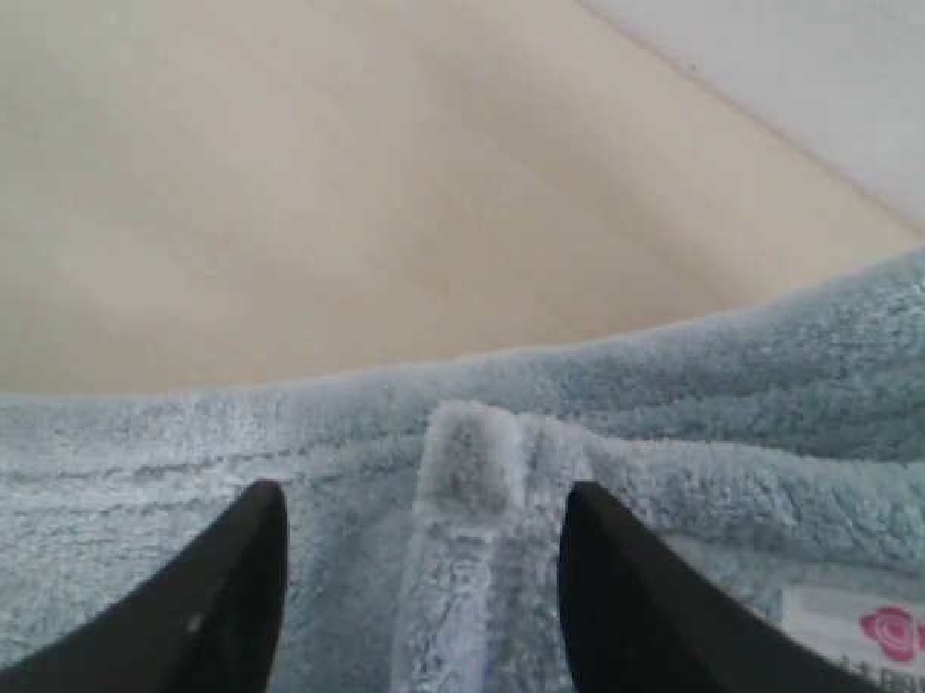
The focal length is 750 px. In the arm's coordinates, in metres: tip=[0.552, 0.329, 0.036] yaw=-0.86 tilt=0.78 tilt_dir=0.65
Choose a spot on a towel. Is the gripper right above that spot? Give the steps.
Towel: at (757, 431)
Where the gripper would land: (423, 548)
Gap right in the image ≈ 0.061 m
Gap up in the image ≈ 0.022 m
Image right, in the arm's axes = (cos(yaw), sin(yaw)) = (cos(-0.86), sin(-0.86)) = (0.652, -0.758)
Image up, in the arm's axes = (-sin(yaw), cos(yaw)) = (0.758, 0.652)
Move = gap right × image right + gap up × image up = 0.061 × (0.652, -0.758) + 0.022 × (0.758, 0.652) = (0.056, -0.032) m
New position = tip + move = (0.552, 0.329) + (0.056, -0.032) = (0.608, 0.297) m
Length of the move = √(0.056² + (-0.032)²) = 0.064 m
Lined up (within 0.02 m)? 0.064 ≥ 0.02, so no
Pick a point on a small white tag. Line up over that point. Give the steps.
Small white tag: at (872, 634)
Where the gripper would land: (423, 548)
Gap right in the image ≈ 0.065 m
Gap up in the image ≈ -0.014 m
Image right, in the arm's axes = (cos(yaw), sin(yaw)) = (cos(-0.86), sin(-0.86)) = (0.652, -0.758)
Image up, in the arm's axes = (-sin(yaw), cos(yaw)) = (0.758, 0.652)
Move = gap right × image right + gap up × image up = 0.065 × (0.652, -0.758) + (-0.014) × (0.758, 0.652) = (0.032, -0.058) m
New position = tip + move = (0.552, 0.329) + (0.032, -0.058) = (0.584, 0.271) m
Length of the move = √(0.032² + (-0.058)²) = 0.066 m
Lined up to begin with (within 0.02 m)? 0.066 ≥ 0.02, so no
